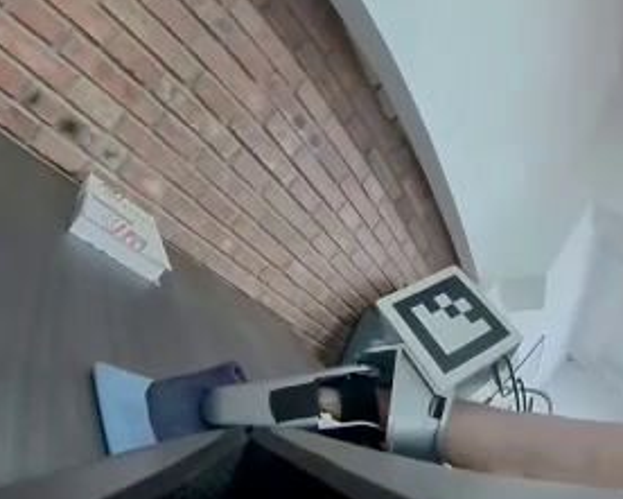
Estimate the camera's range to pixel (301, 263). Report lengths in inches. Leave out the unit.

40.7

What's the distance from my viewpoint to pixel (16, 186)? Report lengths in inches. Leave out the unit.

14.2

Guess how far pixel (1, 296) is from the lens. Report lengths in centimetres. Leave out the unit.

20.4

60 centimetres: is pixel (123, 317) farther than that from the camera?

no

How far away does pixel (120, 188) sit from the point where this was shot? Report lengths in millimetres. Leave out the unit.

635

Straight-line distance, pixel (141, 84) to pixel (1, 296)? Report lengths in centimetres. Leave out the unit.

52.8

